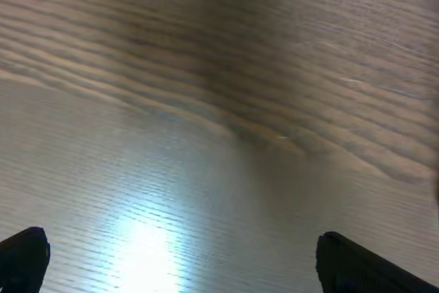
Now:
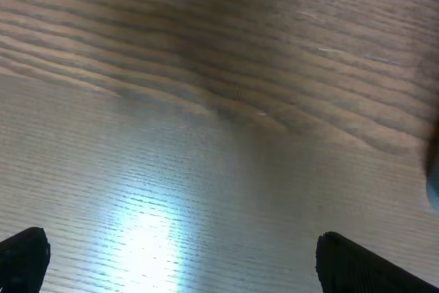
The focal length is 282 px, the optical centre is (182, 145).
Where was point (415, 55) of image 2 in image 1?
[430, 89]
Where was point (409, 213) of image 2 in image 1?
[420, 242]
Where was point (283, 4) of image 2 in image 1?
[307, 35]
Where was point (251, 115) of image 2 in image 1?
[271, 138]
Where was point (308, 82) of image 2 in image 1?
[328, 109]
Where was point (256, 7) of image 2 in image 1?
[281, 36]
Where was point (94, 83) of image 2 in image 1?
[122, 99]
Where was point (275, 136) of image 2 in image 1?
[293, 159]
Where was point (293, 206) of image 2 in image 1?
[307, 228]
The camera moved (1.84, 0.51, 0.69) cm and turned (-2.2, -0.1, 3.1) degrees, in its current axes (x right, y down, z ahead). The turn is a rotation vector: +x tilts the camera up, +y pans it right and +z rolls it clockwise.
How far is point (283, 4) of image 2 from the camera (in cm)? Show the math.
In image 1: (307, 35)
Lens distortion: small
Corrected for the turn = (307, 35) rotated by (2.2, 0.1, -3.1) degrees = (303, 15)
Disparity in x = 303 − 283 = 20 px
Pixels from centre = 303 − 182 = 121 px
Depth = (focal length × move right − pixels from centre × move ahead) / disparity = (282 × 1.84 − 121 × 0.69) / 20 = (518.88 − 83.49) / 20 = 435.39 / 20 = 21.8 cm
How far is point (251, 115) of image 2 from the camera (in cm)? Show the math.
In image 1: (271, 138)
Lens distortion: small
Corrected for the turn = (271, 138) rotated by (2.2, 0.1, -3.1) degrees = (271, 122)
Disparity in x = 271 − 251 = 20 px
Pixels from centre = 271 − 182 = 89 px
Depth = (focal length × move right − pixels from centre × move ahead) / disparity = (282 × 1.84 − 89 × 0.69) / 20 = (518.88 − 61.41) / 20 = 457.47 / 20 = 22.9 cm
